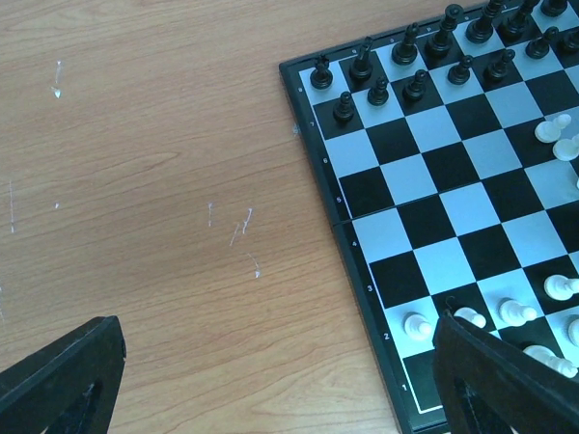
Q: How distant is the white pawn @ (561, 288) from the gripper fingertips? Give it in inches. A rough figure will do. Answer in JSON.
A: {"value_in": 9}
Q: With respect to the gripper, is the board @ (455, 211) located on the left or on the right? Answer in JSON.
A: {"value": "right"}
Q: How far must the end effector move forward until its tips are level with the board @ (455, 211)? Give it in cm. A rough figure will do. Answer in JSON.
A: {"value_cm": 16}
